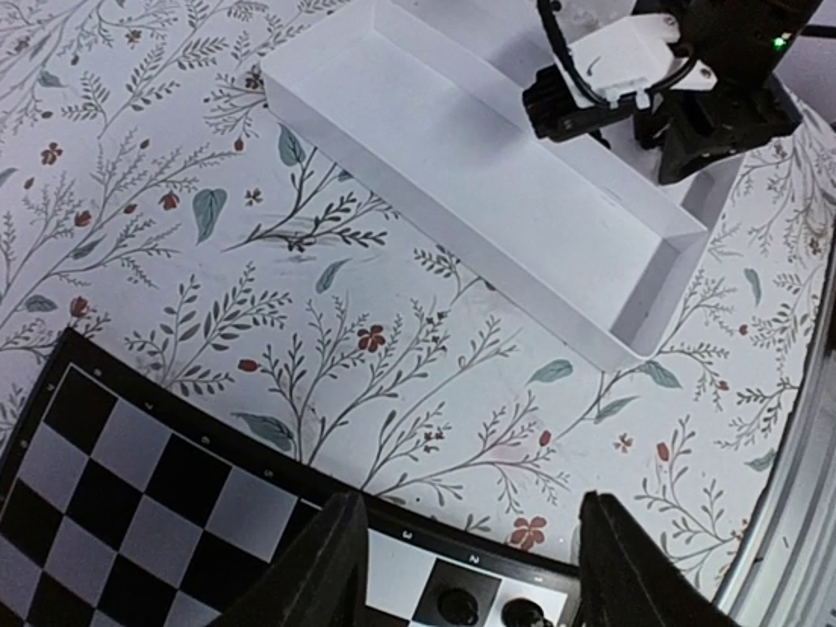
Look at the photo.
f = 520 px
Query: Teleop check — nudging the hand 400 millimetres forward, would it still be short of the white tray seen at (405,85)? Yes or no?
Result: no
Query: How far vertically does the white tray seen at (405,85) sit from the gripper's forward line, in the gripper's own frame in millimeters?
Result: 50 millimetres up
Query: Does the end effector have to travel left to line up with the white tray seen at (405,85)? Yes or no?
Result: yes
